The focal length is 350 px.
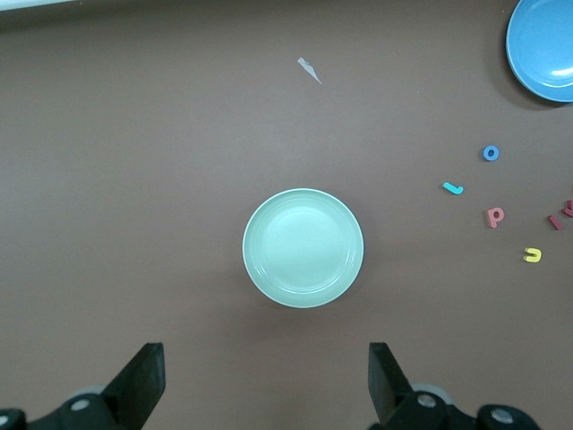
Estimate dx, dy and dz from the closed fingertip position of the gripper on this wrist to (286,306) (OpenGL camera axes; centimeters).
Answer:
(0.5, -9.0, -43.8)

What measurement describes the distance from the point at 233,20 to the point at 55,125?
349 mm

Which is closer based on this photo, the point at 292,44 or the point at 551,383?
the point at 292,44

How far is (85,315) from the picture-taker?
0.610 metres

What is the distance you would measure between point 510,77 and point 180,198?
58.4cm

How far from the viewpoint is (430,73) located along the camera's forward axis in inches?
22.28

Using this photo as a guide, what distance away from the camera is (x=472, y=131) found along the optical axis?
573mm

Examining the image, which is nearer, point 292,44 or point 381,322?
point 292,44

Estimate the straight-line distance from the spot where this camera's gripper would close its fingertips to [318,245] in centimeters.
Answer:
42.8

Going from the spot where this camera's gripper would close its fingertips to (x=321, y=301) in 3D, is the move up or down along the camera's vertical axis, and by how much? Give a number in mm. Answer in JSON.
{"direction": "down", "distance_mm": 74}

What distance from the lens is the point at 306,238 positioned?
0.588 m

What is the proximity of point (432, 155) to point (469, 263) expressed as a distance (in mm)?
196

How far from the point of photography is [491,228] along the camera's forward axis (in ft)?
1.921

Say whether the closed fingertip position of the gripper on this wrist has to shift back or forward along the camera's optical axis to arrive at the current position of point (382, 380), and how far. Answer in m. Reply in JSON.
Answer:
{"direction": "back", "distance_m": 0.039}

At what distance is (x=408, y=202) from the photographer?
1.918ft

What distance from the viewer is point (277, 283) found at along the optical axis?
1.932 ft

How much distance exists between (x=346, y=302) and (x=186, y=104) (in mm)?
431

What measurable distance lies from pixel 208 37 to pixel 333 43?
0.676 feet

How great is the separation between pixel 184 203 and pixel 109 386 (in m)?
0.497

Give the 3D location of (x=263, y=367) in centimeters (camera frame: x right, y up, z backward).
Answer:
(-4.5, -26.3, -61.2)

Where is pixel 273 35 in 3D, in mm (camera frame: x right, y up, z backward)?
(-26, 300, -565)

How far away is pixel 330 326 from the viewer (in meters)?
0.604

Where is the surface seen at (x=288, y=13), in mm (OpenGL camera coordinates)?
(-1, 334, -561)

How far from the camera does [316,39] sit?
1.851 feet
